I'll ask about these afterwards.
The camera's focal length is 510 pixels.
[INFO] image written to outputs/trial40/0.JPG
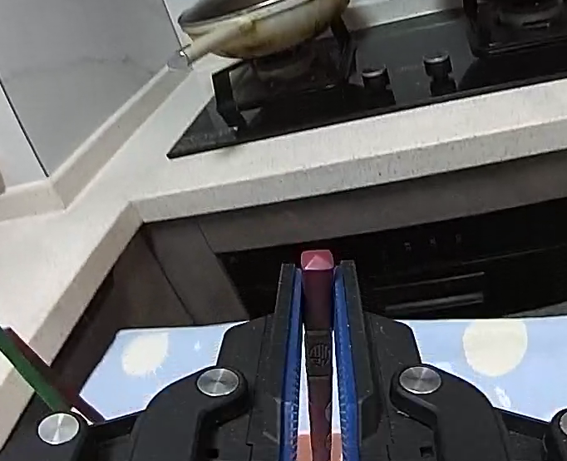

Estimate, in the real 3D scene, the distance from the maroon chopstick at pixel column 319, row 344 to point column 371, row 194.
0.531 metres or so.
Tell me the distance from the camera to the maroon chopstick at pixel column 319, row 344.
0.121 metres.
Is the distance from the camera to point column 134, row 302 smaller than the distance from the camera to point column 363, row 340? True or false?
false
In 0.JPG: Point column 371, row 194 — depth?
0.638 metres from the camera.
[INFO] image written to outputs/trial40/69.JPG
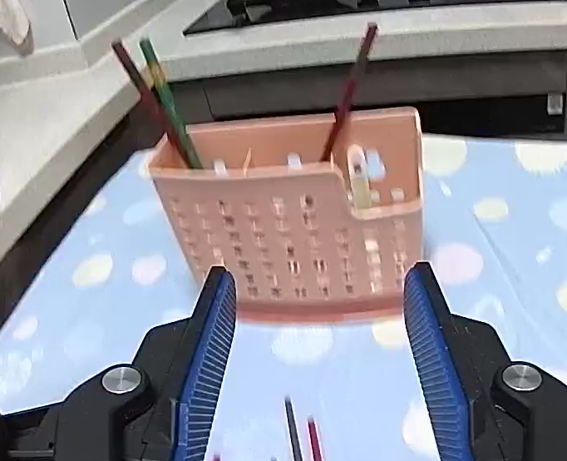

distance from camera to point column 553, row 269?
The camera is 0.385 metres from point column 553, row 269.
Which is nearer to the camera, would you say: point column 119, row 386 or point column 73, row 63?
Point column 119, row 386 is closer to the camera.
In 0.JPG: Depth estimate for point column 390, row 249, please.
0.694 metres, roughly.
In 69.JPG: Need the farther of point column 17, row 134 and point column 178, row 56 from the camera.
Point column 178, row 56 is farther.
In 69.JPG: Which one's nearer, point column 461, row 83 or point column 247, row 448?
Closer: point column 247, row 448
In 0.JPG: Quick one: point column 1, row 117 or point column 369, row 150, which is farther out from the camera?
Point column 1, row 117 is farther.
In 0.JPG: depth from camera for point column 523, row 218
It's 0.621 metres away.
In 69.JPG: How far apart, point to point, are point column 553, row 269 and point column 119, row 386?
About 0.393 metres apart.
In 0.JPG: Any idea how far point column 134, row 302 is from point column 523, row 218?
The distance is about 0.538 metres.
